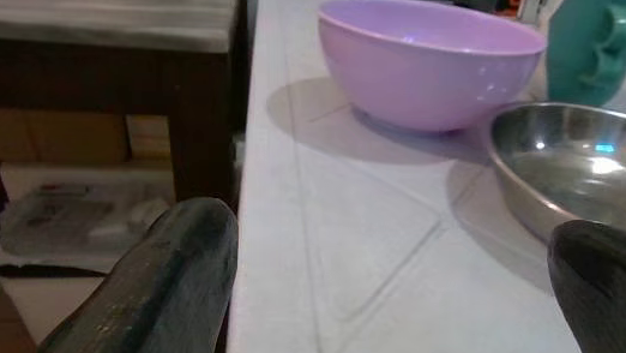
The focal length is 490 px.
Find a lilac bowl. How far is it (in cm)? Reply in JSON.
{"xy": [422, 65], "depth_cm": 24.7}
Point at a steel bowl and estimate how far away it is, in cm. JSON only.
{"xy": [571, 161], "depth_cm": 28.7}
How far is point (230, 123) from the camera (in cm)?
51.0
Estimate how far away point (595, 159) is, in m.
0.29
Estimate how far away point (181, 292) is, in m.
0.07
